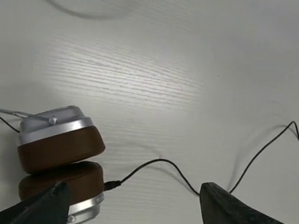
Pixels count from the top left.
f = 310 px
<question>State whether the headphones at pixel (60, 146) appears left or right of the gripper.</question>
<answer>Going by the photo, left.</answer>
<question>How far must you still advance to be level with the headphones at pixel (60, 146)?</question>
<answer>3.2 in more.</answer>
